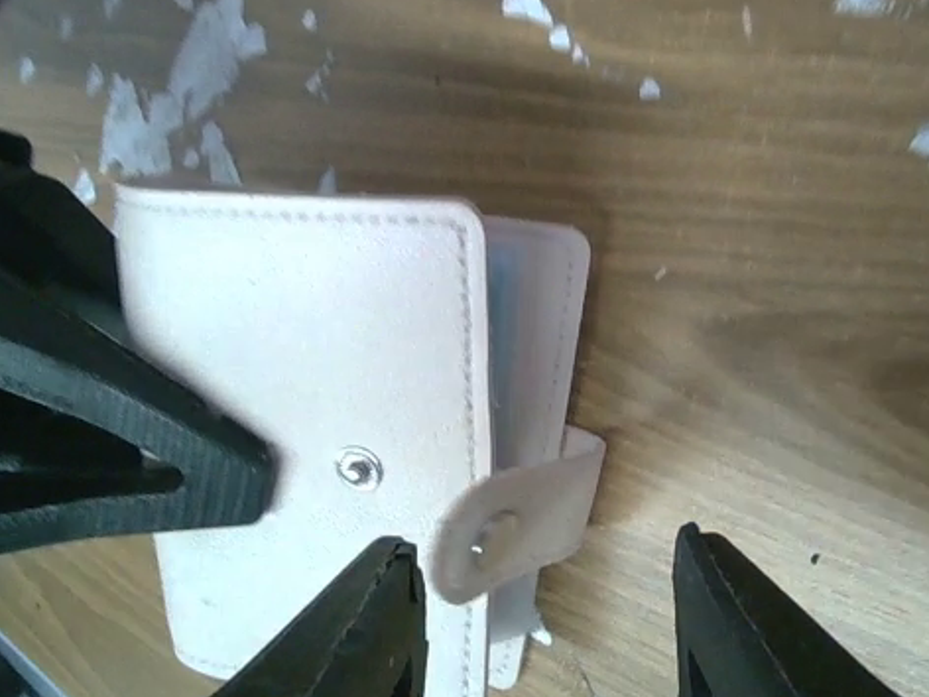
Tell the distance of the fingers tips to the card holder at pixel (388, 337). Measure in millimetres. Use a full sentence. From the fingertips, the distance to the card holder at pixel (388, 337) comes to 50 millimeters.
